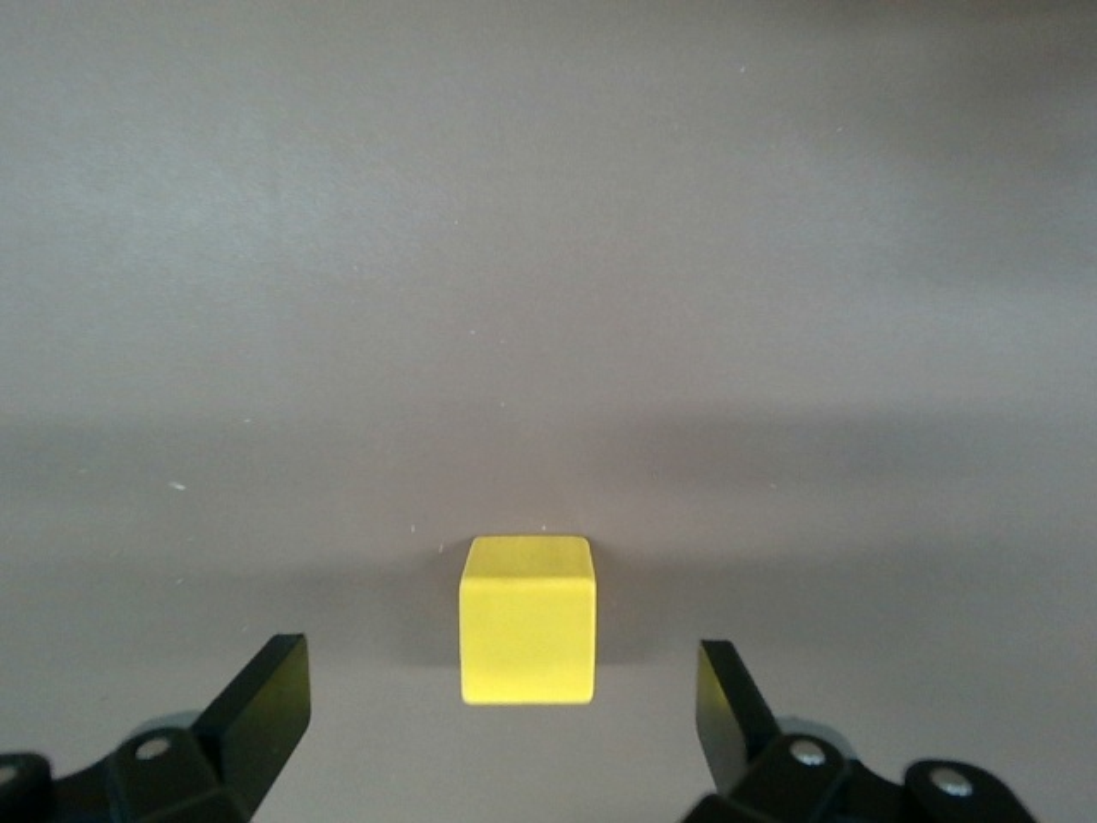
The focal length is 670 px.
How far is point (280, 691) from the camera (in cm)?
13.5
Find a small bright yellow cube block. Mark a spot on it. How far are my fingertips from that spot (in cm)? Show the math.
Where the fingertips would meet: pixel (508, 655), depth ≈ 16.4 cm
Small bright yellow cube block: pixel (527, 621), depth ≈ 24.0 cm
Ahead = object depth - fingertip depth = 24.0 - 16.4 = 7.6 cm
Right of the fingertips ≈ 0.2 cm
Down from the fingertips ≈ 1.5 cm
Total distance = √(ahead² + right² + down²) = √(7.6² + 0.2² + 1.5²) = 7.7 cm
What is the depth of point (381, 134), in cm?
26.1
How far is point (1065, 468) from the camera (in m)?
0.29
